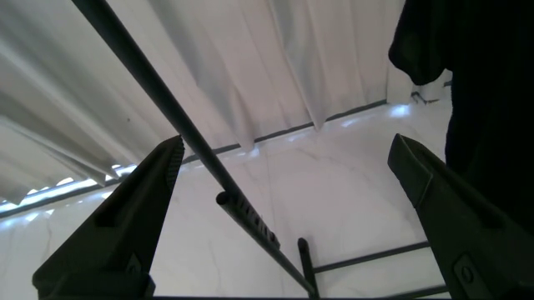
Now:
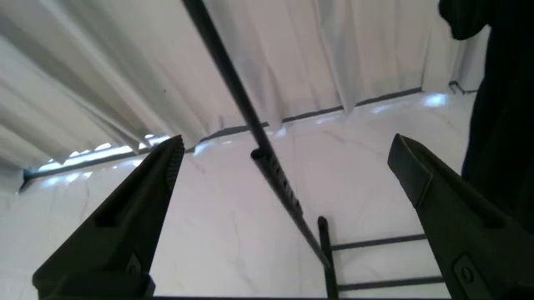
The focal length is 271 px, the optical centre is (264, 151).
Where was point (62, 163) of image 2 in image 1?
[18, 203]
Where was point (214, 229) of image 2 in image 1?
[191, 262]
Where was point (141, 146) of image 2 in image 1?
[107, 177]
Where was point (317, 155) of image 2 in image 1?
[292, 174]
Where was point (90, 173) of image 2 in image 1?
[52, 211]
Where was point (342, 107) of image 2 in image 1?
[312, 124]
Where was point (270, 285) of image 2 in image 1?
out of view
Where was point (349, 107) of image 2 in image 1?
[319, 122]
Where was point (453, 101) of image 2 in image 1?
[417, 111]
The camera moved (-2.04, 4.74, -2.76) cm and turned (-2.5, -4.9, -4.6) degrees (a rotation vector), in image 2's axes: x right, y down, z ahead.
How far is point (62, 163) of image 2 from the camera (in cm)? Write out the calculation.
Same point in image 1: (18, 203)
Lens distortion: small
Corrected for the turn = (18, 203) rotated by (2.5, 4.9, 4.6) degrees = (56, 170)
Parallax in y = 170 - 163 = 7 px, too small to triangulate
Estimated depth ≈ 190.5 cm
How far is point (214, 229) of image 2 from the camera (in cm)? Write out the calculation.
Same point in image 1: (191, 262)
Lens distortion: small
Corrected for the turn = (191, 262) rotated by (2.5, 4.9, 4.6) degrees = (208, 241)
Parallax in y = 241 - 229 = 12 px
Pixels from centre = 241 - 151 = 90 px
Depth = (focal length · move down - pixels from centre · move ahead) / parallax = (271 · 4.74 - 90 · (-2.76)) / 12 = (1284.54 - (-248.4)) / 12 = 1532.94 / 12 = 127.7 cm
